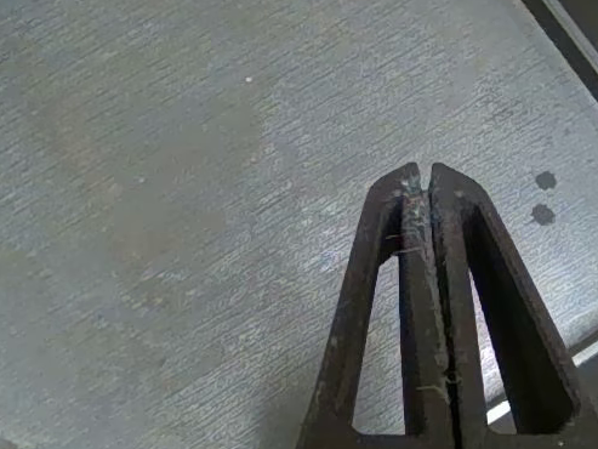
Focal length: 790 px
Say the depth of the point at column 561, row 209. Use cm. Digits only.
27.0
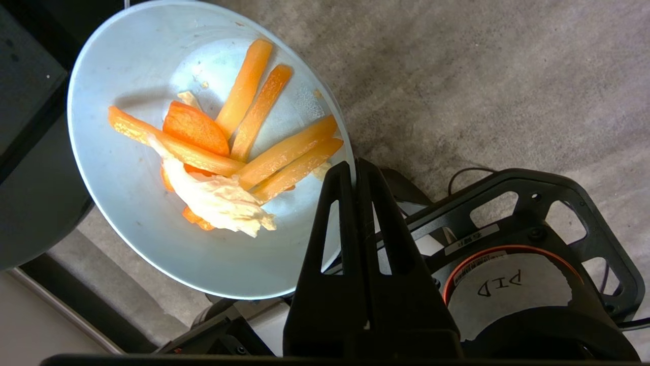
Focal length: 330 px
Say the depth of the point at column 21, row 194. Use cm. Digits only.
38.1
